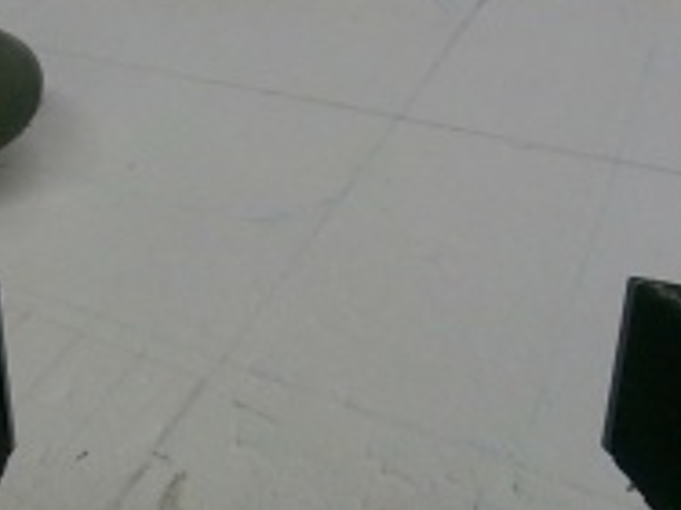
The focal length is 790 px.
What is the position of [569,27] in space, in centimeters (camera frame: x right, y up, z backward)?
(9.0, 9.0, -33.6)

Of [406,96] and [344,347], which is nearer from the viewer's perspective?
[344,347]

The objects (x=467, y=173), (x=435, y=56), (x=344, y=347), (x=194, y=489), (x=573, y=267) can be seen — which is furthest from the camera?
(x=435, y=56)

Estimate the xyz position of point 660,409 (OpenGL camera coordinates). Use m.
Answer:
(0.036, -0.018, -0.094)

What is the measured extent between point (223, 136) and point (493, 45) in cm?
11.7

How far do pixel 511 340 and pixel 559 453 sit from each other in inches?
1.35

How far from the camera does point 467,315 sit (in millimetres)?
214

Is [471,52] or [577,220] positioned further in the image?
[471,52]

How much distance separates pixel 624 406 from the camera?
10.1cm

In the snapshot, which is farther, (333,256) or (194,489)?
(333,256)

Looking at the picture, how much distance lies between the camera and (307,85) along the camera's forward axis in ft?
1.00

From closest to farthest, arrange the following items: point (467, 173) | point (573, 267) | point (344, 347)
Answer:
1. point (344, 347)
2. point (573, 267)
3. point (467, 173)

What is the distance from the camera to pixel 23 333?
20.7cm

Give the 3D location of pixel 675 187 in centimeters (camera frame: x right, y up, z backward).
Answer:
(9.9, 2.0, -25.5)

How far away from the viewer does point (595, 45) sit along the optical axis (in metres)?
0.33

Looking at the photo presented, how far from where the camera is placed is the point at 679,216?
0.24 metres

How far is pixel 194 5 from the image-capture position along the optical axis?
36.5 cm

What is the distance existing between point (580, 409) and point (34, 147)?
0.659 ft

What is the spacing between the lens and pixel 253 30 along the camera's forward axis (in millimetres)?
341

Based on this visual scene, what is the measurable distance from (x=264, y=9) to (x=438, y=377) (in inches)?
8.67

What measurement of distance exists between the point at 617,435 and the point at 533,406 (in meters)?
0.09

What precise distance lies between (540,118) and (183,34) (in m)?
0.15

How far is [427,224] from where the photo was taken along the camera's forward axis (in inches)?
9.55
